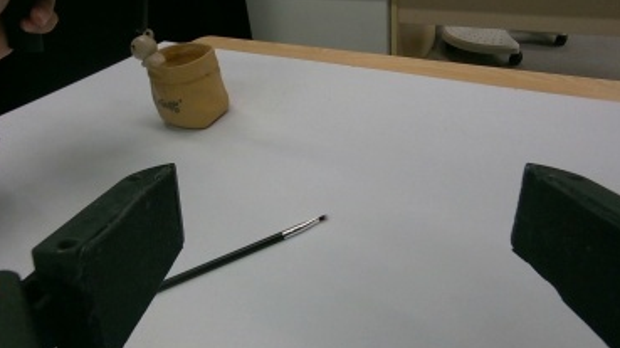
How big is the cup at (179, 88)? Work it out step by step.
Actual size ≈ 7.8 cm
Opposite edges: (152, 97), (220, 77)
Apparent size = √((220 − 152)² + (97 − 77)²) = 71 px
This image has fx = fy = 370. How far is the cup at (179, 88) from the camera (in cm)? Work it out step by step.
Distance from the camera = focal length × actual size / apparent size = 370 × 7.8 / 71 = 40.6 cm
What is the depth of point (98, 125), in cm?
45.0
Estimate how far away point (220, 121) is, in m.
0.422
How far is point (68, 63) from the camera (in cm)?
106.2
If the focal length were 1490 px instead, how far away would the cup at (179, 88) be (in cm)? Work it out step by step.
Distance from the camera = focal length × actual size / apparent size = 1490 × 7.8 / 71 = 163.7 cm
